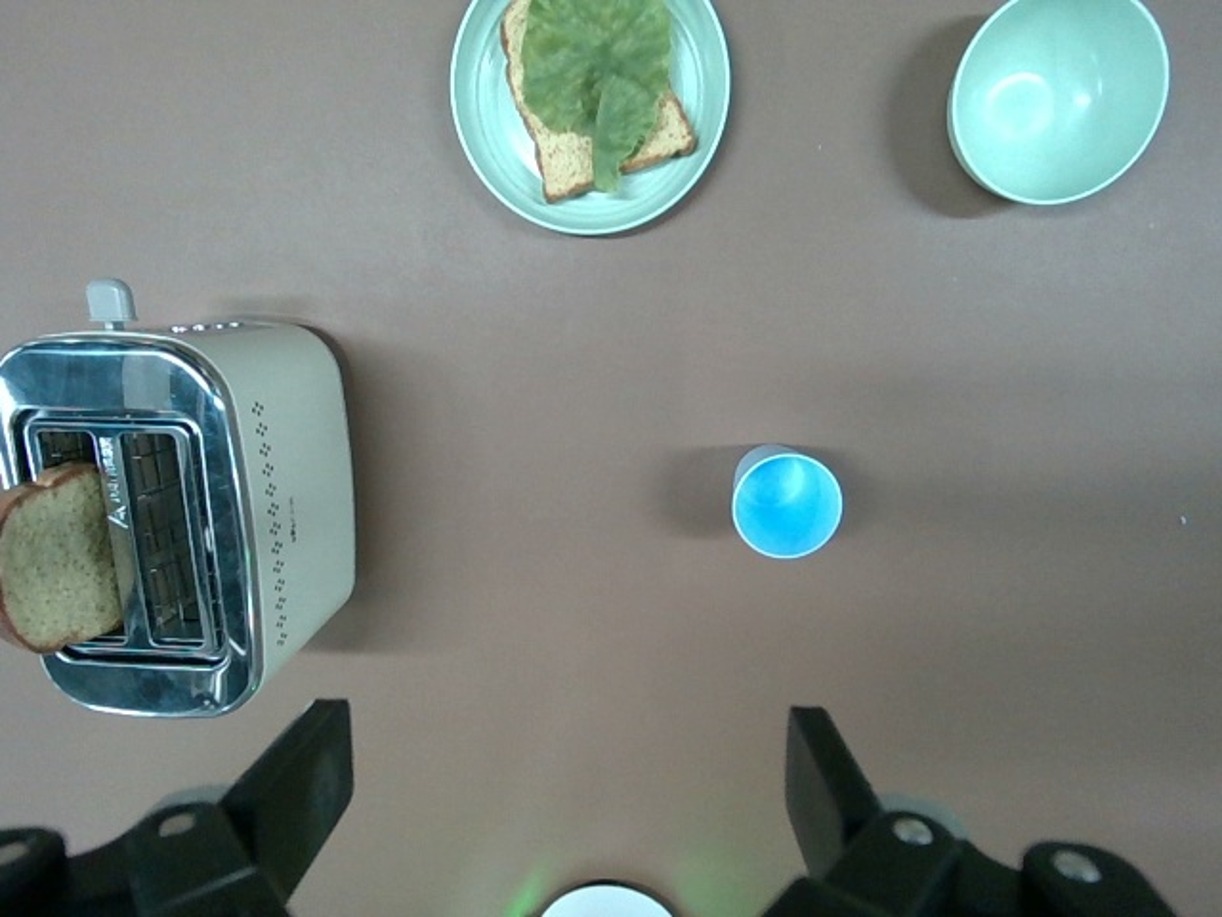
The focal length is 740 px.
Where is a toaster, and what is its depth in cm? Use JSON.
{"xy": [210, 425], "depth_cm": 43.6}
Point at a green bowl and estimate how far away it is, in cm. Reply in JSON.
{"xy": [1058, 94], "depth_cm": 51.5}
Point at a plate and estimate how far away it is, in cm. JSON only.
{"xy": [493, 138], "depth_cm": 54.4}
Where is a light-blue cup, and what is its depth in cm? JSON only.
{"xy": [787, 505], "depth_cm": 58.6}
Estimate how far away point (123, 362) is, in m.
0.428
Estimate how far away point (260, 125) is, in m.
0.563
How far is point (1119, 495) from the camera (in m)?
0.591
